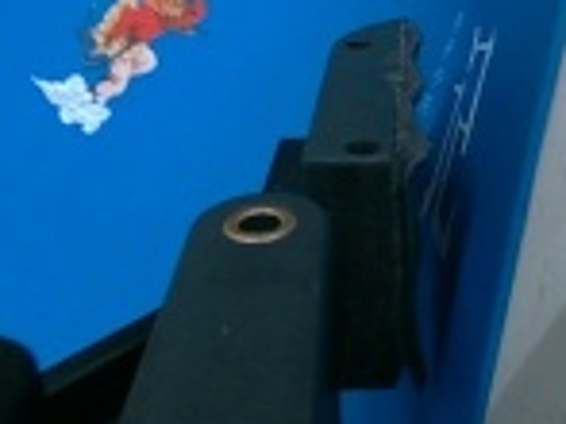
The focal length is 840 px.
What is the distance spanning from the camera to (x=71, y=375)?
0.245ft

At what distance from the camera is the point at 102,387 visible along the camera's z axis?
75 mm

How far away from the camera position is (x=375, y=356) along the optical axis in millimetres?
87

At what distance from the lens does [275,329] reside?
6.6 cm

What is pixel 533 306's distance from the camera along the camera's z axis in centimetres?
7.4

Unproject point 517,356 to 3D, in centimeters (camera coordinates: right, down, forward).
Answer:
(2.1, 1.3, 7.5)

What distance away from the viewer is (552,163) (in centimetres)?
7.2

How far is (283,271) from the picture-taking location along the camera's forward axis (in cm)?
7.3

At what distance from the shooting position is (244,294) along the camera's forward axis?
7.0cm

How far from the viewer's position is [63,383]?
0.07 meters

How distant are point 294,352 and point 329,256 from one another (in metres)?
0.01

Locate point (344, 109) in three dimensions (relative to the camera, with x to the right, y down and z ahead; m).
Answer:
(0.007, -0.011, 0.093)

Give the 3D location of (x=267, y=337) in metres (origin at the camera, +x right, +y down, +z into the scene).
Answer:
(-0.001, 0.009, 0.065)
